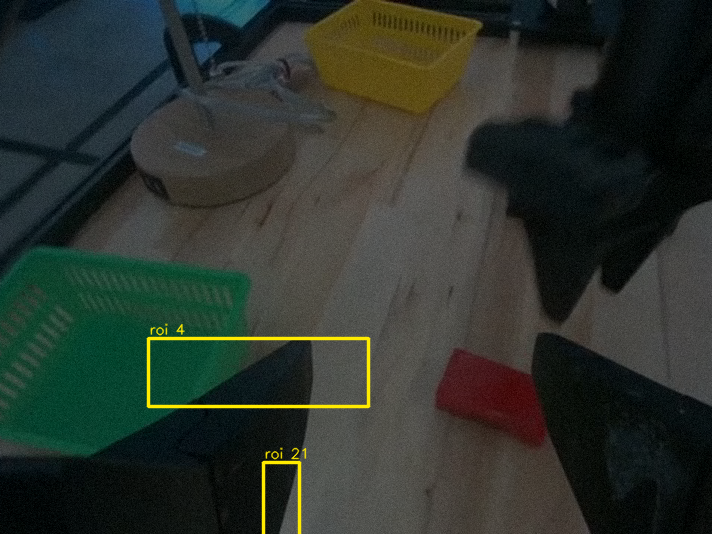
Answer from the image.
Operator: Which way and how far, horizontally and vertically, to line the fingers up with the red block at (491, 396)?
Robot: right 0.049 meters; down 0.102 meters
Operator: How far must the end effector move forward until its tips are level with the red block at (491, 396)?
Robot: around 0.132 meters
